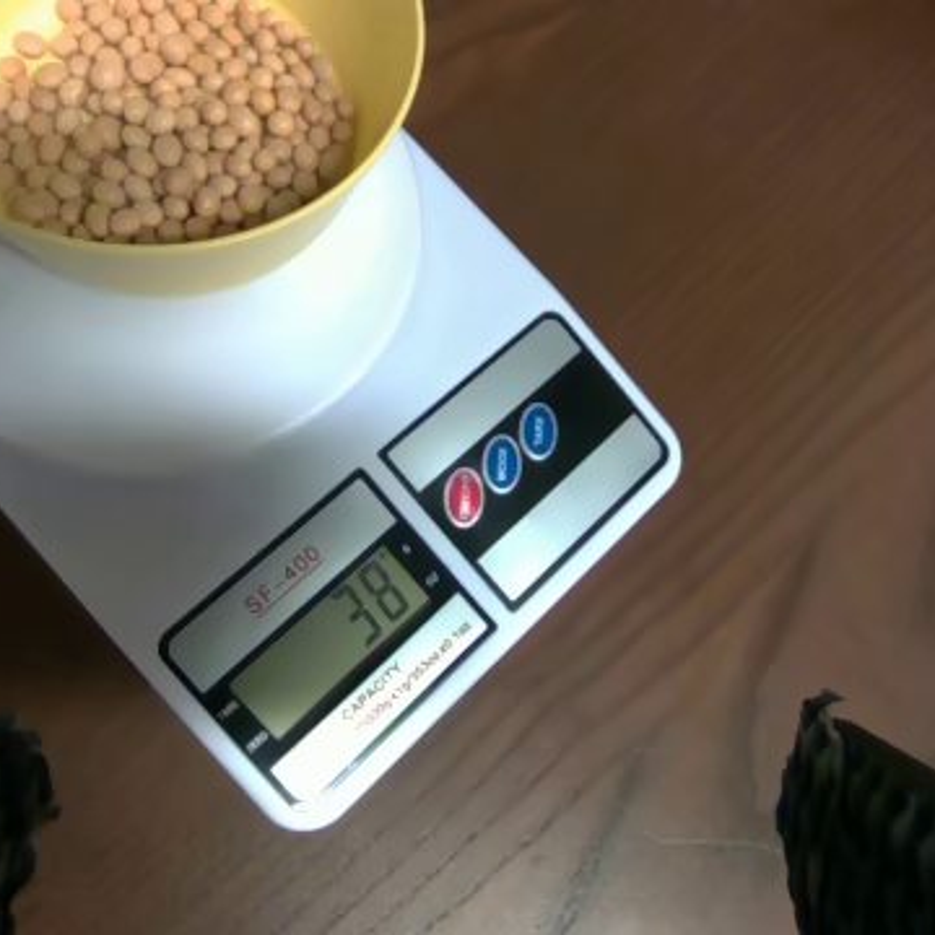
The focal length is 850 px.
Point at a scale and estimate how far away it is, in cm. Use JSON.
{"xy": [320, 463], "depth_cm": 21.7}
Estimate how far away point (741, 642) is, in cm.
24.6
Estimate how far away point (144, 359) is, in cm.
20.3
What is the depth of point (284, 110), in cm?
21.0
